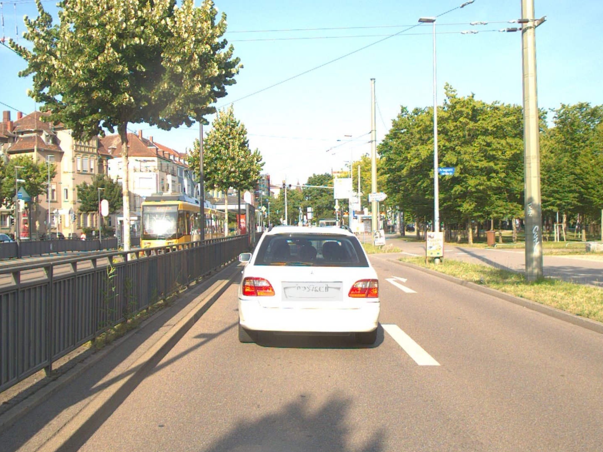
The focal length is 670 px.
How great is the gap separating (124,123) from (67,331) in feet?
19.3

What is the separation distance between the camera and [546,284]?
1489cm

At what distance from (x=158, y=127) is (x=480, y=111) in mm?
35457

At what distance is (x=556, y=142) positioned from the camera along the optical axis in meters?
50.4

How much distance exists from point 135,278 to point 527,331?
5.63 metres

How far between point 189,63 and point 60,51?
202 cm

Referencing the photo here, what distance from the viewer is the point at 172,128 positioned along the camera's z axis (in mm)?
12311

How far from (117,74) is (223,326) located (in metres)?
4.06

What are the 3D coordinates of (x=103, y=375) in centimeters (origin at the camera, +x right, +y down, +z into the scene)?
(-183, 132, 619)

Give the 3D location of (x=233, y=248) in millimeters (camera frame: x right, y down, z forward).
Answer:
(-2687, 835, 26510)

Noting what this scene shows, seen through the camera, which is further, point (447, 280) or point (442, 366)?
point (447, 280)

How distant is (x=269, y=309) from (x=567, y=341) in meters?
4.23

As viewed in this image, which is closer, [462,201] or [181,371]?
[181,371]

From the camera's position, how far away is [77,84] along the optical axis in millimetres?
10417

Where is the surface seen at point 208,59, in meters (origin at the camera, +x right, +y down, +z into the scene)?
(-1.56, -2.65, 11.21)

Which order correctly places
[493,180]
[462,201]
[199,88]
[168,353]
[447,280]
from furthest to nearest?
[462,201]
[493,180]
[447,280]
[199,88]
[168,353]

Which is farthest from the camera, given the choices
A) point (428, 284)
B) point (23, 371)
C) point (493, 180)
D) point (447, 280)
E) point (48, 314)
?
point (493, 180)

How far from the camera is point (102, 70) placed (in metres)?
10.3

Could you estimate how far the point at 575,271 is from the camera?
754 inches

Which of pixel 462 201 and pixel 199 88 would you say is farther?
pixel 462 201

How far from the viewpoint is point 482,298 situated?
562 inches

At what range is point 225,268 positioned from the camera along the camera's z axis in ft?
72.1

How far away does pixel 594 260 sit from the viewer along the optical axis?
2294 cm
